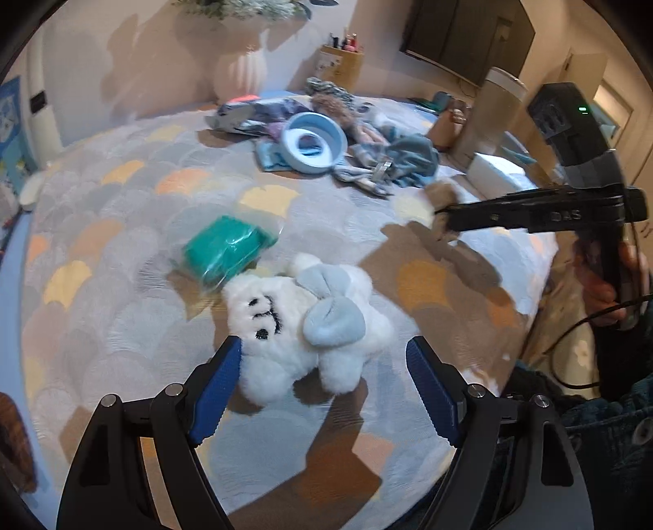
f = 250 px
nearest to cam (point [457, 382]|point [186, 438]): Point [186, 438].
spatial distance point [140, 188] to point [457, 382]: 282 millimetres.
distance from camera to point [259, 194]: 210 millimetres.
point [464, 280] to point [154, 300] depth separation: 66 millimetres.
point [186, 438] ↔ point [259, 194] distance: 197 millimetres.
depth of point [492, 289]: 204 millimetres.
